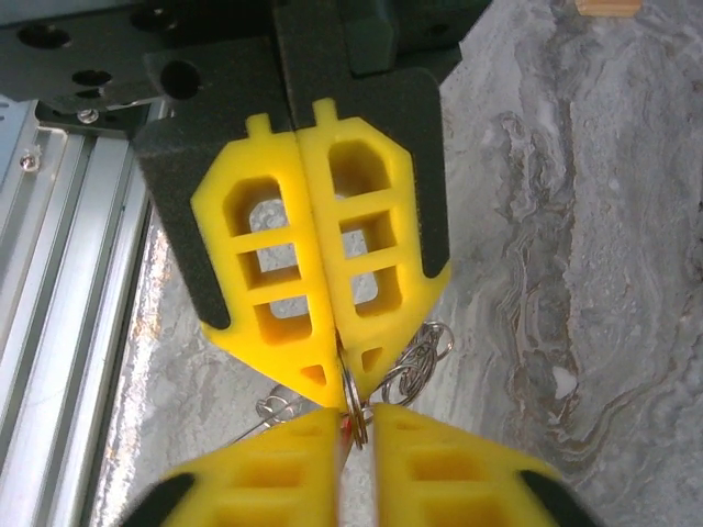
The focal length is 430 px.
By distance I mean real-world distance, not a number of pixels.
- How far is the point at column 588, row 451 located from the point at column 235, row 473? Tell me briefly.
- Around 29.6 cm.
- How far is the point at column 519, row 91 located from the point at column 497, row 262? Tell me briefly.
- Around 16.9 cm.
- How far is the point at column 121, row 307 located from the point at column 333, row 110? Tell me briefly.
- Around 25.0 cm.
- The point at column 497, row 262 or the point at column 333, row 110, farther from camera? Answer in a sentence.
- The point at column 497, row 262 is further.
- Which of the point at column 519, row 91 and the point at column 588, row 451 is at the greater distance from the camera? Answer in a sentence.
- The point at column 519, row 91 is farther.
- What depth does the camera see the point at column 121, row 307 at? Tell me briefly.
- 27.1 cm from the camera.
